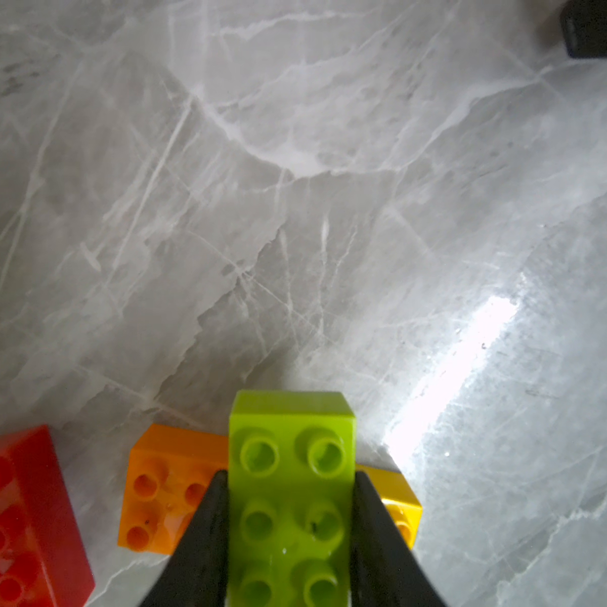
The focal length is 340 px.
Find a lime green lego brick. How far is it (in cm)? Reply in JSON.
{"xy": [292, 431], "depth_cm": 8.5}
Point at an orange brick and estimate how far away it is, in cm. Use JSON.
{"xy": [177, 458], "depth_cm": 11.0}
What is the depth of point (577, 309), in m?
0.13
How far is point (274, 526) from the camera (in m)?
0.08
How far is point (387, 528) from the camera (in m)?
0.07
